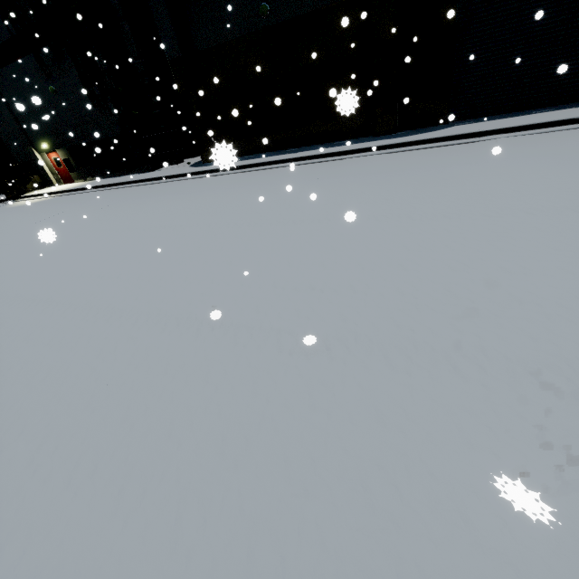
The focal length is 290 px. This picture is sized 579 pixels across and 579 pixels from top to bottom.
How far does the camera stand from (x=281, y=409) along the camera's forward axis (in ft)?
9.21

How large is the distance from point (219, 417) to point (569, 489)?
2.71 meters

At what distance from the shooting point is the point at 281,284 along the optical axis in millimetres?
4703

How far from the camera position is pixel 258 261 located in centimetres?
556

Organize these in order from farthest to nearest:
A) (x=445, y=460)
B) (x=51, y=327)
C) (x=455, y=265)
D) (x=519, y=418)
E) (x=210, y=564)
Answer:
(x=51, y=327), (x=455, y=265), (x=519, y=418), (x=445, y=460), (x=210, y=564)

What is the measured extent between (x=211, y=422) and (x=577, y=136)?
1195cm

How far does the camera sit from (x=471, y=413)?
242 cm

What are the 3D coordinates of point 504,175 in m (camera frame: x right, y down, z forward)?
(5.08, -2.70, 6.84)

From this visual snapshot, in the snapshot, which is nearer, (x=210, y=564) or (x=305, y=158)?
(x=210, y=564)

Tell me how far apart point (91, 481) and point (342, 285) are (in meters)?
3.58

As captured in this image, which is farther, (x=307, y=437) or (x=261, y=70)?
(x=261, y=70)

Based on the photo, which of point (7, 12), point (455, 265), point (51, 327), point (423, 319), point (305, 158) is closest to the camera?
point (423, 319)

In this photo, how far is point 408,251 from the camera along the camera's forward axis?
4.79m

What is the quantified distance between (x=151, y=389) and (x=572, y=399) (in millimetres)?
4038

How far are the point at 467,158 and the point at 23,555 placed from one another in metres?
11.3

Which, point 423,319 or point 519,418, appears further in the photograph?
point 423,319

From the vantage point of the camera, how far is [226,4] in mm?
12898

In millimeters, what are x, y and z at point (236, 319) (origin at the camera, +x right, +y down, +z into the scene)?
(-758, 434, 4148)

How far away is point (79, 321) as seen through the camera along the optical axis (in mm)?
5023

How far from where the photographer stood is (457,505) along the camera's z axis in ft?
6.37

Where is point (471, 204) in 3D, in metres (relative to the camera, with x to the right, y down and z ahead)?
(3.67, -1.71, 5.84)

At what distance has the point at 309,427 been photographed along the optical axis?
2596mm

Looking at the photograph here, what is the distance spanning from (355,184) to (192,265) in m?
5.43
